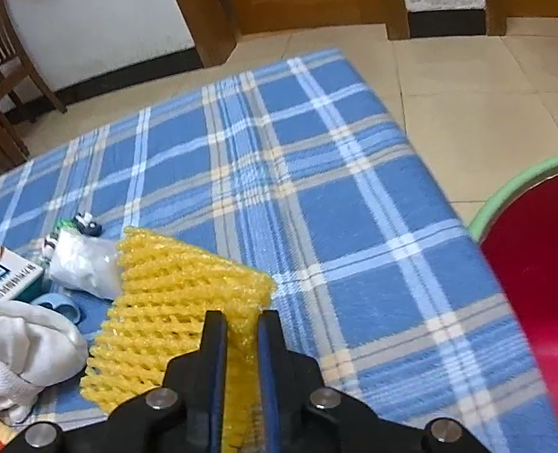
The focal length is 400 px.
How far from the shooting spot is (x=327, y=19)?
5.824 ft

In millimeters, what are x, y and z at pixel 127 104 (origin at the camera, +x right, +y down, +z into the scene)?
(-760, -622, 1841)

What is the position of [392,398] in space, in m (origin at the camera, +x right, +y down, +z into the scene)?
(0.045, 0.066, 0.140)

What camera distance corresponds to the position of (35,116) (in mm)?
2221

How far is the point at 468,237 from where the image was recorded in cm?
18.0

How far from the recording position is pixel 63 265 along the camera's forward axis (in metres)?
0.21

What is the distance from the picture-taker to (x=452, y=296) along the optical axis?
162 mm

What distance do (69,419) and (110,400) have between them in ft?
0.23

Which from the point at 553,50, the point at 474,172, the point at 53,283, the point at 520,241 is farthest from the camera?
the point at 553,50

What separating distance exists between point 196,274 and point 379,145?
0.509ft

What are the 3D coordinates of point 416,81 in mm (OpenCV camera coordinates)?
(500, -511, 1292)

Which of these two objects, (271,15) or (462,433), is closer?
(462,433)

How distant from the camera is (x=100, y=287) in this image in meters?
0.20

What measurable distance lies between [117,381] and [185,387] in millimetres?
65

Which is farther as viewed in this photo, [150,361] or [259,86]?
[259,86]

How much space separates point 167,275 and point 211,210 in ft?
0.34

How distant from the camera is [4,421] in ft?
0.56

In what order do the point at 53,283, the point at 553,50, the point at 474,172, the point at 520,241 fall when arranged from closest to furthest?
the point at 53,283 < the point at 520,241 < the point at 474,172 < the point at 553,50

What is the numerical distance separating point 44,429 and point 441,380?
136 millimetres

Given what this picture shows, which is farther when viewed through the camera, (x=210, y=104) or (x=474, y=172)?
(x=474, y=172)

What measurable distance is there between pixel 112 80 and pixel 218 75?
69.0 cm

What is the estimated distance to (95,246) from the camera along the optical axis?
8.19 inches

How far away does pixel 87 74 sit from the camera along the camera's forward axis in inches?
76.85
